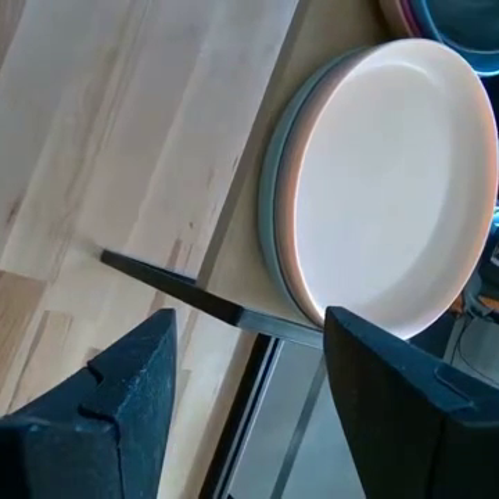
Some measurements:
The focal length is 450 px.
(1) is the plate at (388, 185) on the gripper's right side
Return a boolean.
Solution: true
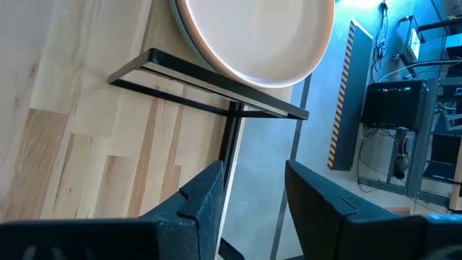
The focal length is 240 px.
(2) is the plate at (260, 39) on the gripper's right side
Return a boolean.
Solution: true
